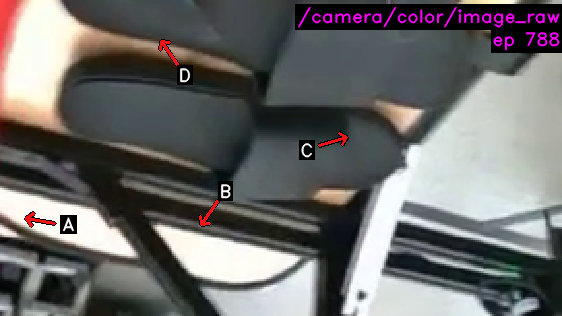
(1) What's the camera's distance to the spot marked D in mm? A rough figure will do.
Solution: 449 millimeters
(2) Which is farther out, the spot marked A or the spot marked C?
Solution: the spot marked A
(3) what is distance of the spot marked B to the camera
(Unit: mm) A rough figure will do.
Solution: 639 millimeters
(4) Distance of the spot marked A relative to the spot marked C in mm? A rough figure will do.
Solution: 330 millimeters
